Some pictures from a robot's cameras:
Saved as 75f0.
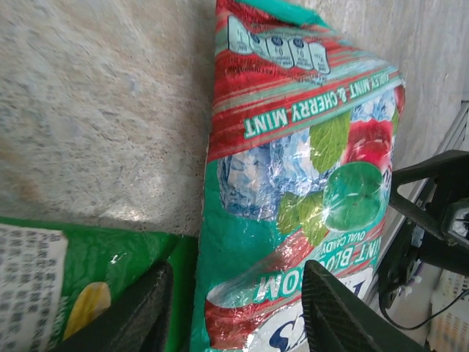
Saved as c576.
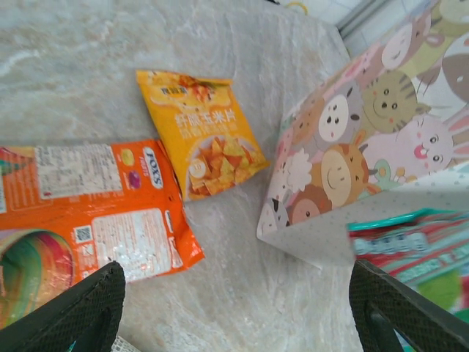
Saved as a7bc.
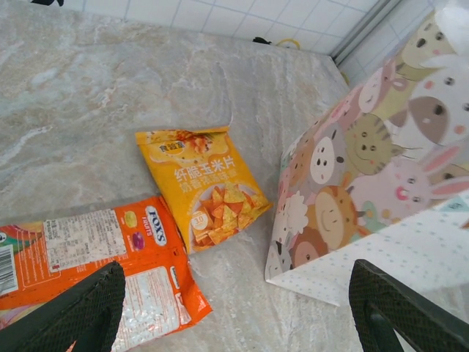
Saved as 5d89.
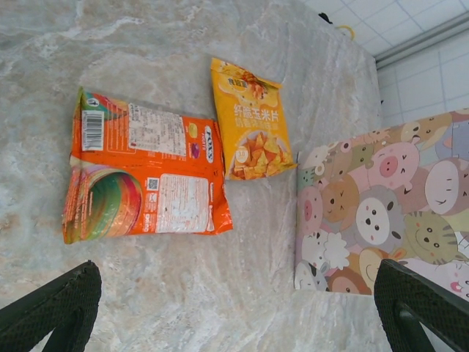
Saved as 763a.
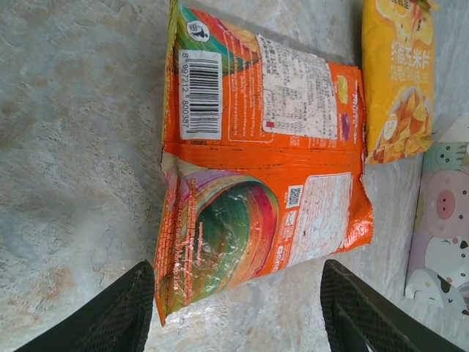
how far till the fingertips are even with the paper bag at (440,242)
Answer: around 6.1 inches
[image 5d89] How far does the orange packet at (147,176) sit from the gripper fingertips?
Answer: around 7.5 inches
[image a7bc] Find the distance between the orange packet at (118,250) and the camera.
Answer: around 10.1 inches
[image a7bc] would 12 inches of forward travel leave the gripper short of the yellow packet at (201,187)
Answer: no
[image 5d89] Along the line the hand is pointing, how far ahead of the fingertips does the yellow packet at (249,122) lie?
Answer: around 11.6 inches
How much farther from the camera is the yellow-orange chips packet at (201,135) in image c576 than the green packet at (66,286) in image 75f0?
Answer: 10.3 inches
